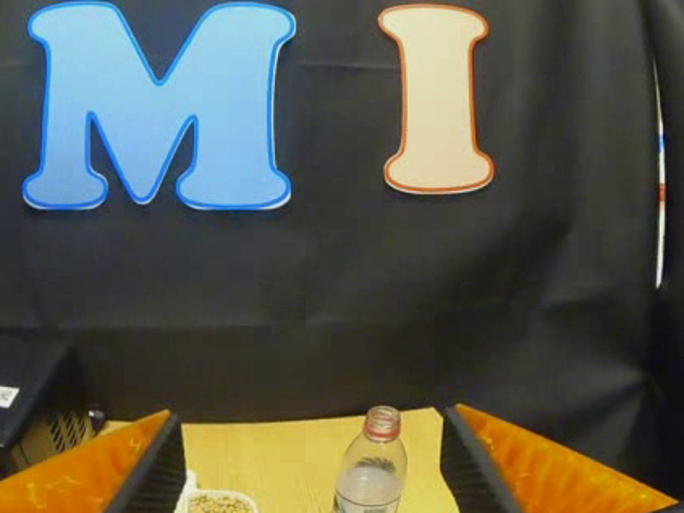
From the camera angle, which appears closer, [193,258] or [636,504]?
[636,504]

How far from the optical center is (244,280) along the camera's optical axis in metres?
0.634

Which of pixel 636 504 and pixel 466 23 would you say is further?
pixel 466 23

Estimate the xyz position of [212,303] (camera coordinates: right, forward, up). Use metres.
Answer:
(-0.160, 0.630, -0.069)

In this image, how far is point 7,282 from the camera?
55.3 centimetres

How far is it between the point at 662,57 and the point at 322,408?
0.786m

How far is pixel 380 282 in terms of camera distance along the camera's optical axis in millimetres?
676

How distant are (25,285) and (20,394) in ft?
0.718

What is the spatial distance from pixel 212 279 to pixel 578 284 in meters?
0.528

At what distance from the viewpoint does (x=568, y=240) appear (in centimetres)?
71.9

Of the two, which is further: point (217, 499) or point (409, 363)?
point (409, 363)

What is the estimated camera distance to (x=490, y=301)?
736mm

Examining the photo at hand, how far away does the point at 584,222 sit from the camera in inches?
28.01

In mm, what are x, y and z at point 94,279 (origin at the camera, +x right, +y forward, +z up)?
(-302, 583, -38)

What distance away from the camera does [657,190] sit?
68.3cm

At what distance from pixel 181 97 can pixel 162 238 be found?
0.631 ft

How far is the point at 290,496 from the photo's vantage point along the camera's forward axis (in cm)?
55.3
